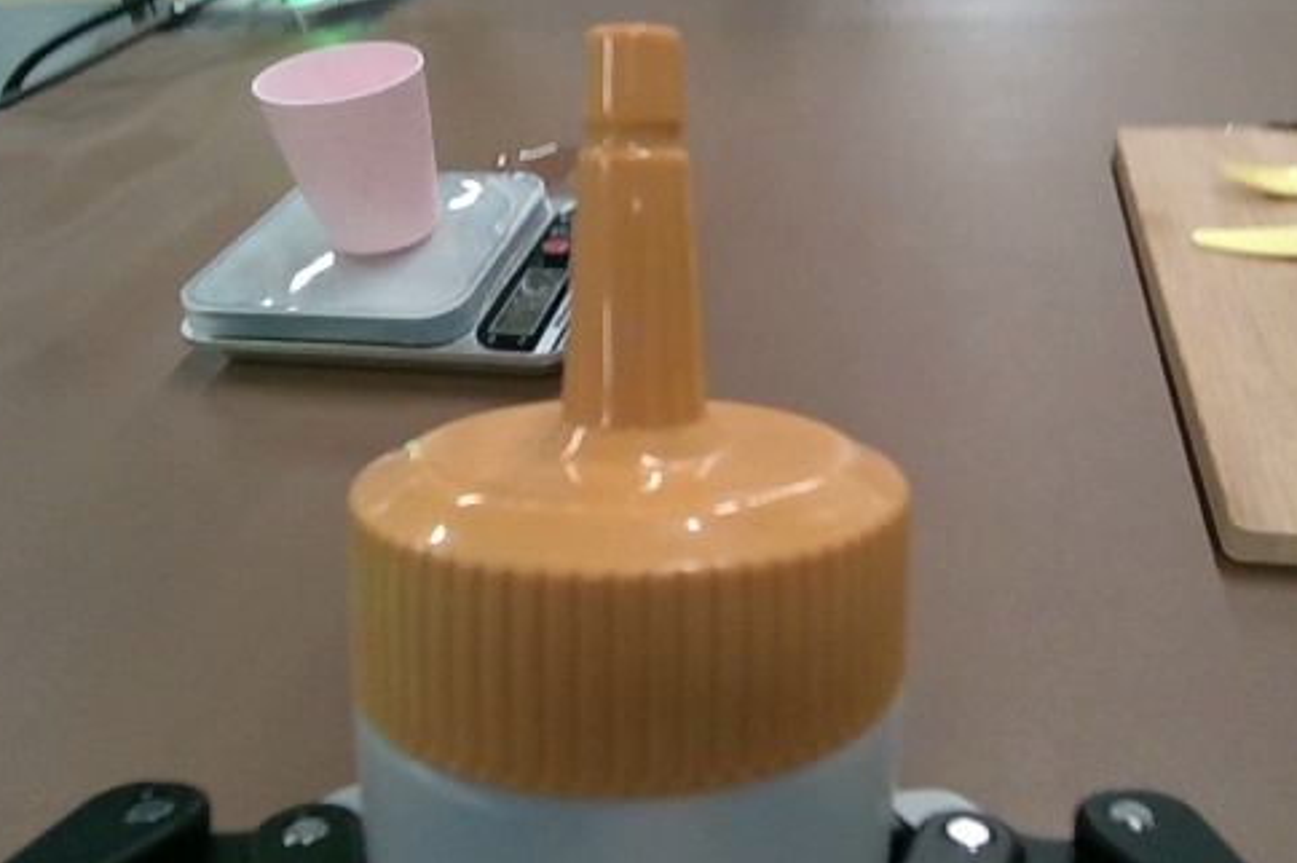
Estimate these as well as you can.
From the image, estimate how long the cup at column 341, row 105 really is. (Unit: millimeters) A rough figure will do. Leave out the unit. 104
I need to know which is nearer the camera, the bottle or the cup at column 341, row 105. bottle
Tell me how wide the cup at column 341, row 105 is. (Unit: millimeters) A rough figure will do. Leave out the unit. 66
